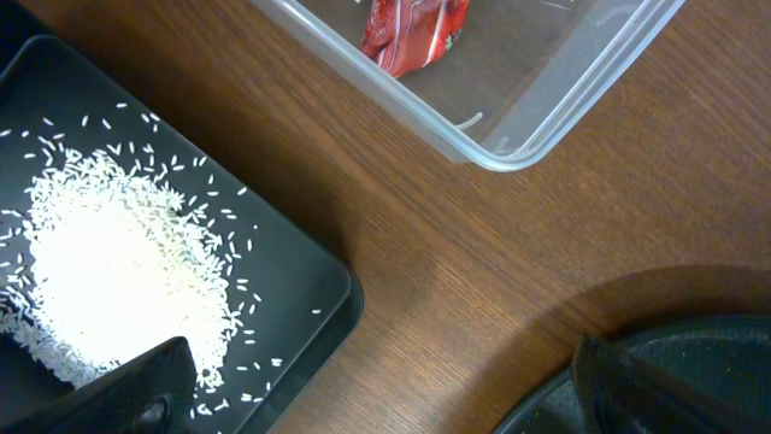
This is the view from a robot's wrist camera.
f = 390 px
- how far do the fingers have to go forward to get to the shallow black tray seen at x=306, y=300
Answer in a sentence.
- The approach depth from the fingertips to the shallow black tray seen at x=306, y=300 is about 12.8 centimetres.
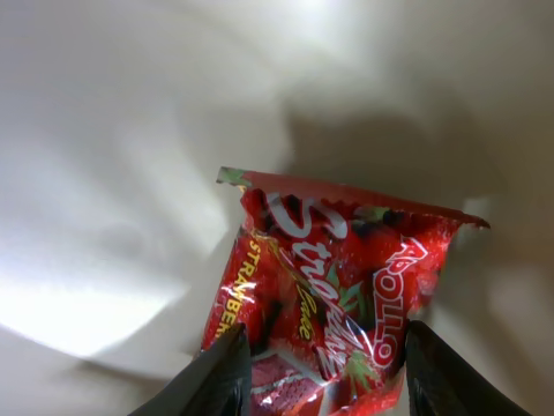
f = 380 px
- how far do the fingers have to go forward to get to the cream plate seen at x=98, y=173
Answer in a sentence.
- The approach depth from the fingertips to the cream plate seen at x=98, y=173 is about 1.4 centimetres.
